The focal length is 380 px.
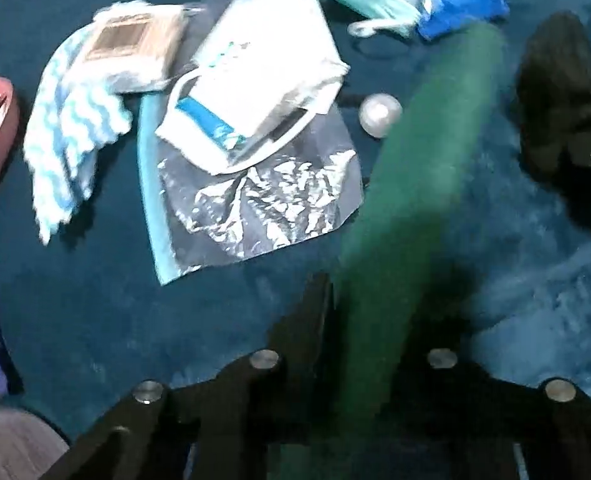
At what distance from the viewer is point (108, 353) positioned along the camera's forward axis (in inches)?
7.82

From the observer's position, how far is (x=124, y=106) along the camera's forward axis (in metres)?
0.231

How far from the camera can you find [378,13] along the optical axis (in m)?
0.196

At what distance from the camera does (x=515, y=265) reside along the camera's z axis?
173mm

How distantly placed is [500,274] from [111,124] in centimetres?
23.5

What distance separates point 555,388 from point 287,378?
2.30 inches

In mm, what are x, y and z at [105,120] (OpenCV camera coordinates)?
(-119, -67, 205)

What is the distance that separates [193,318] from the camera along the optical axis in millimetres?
195

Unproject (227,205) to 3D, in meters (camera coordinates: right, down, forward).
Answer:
(-0.036, -0.018, 0.202)

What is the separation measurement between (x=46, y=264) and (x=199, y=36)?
18.5 centimetres

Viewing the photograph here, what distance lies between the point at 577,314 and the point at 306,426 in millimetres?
176

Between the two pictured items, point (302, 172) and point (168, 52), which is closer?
point (302, 172)

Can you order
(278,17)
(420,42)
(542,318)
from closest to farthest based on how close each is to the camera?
1. (542,318)
2. (278,17)
3. (420,42)

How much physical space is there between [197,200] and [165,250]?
0.033 m

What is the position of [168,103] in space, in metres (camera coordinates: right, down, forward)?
(-0.083, -0.082, 0.221)

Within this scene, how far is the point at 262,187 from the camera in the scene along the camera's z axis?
0.202 m

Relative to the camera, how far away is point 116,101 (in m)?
0.209

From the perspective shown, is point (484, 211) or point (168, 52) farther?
point (168, 52)

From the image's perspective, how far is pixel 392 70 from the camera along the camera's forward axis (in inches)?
8.25

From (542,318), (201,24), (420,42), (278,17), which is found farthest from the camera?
(201,24)

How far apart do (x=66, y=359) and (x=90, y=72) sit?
0.180 meters

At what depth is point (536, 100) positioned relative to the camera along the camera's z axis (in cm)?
15.8

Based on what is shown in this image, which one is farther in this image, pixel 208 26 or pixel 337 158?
pixel 208 26
